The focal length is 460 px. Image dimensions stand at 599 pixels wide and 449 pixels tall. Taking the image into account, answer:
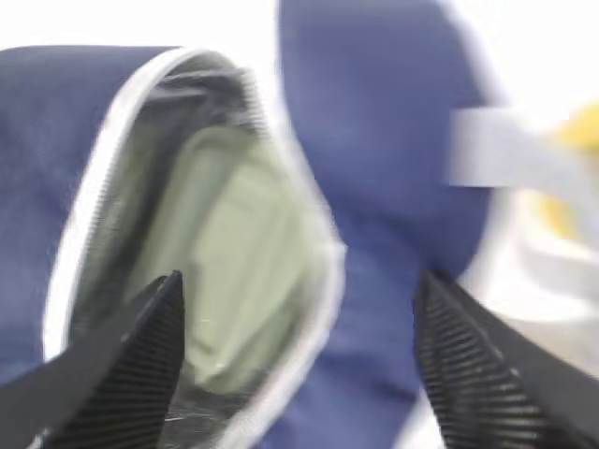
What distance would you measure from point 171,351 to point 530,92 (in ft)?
0.677

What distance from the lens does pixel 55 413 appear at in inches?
2.50

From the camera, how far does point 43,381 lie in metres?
0.073

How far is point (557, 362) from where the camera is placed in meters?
0.079

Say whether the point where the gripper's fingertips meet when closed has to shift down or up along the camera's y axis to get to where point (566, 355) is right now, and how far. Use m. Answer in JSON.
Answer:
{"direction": "down", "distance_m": 0.045}

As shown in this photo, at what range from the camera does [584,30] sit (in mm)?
215

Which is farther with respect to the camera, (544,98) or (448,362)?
(544,98)

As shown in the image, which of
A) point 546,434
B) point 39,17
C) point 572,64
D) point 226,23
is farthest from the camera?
point 39,17

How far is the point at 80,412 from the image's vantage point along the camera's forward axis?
0.067 metres

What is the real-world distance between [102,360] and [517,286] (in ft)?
0.684

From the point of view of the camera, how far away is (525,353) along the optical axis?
0.081 m

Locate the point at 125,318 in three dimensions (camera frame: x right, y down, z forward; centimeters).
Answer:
(-3.6, 2.3, 9.4)

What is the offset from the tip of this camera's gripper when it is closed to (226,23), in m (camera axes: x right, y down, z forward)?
(-0.052, -0.155, 0.205)

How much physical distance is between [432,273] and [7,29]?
0.543 metres

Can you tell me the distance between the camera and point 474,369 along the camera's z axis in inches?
3.39

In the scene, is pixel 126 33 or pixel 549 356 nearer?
pixel 549 356

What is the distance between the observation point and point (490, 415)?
0.079 m

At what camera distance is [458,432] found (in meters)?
0.095

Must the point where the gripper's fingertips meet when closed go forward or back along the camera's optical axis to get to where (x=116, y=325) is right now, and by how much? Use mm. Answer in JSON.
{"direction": "back", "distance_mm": 30}

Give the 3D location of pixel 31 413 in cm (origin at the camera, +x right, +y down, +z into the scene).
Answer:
(-3.7, 2.8, 6.3)

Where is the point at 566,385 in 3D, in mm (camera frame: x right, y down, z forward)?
(41, 27, 71)

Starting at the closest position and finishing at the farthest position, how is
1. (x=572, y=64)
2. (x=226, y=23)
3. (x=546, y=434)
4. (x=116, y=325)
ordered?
(x=546, y=434) → (x=116, y=325) → (x=572, y=64) → (x=226, y=23)

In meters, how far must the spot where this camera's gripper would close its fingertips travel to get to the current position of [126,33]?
0.343

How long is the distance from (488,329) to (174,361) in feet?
0.235

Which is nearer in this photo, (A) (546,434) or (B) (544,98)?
(A) (546,434)

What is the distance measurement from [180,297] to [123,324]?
0.024 metres

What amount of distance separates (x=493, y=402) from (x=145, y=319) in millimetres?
67
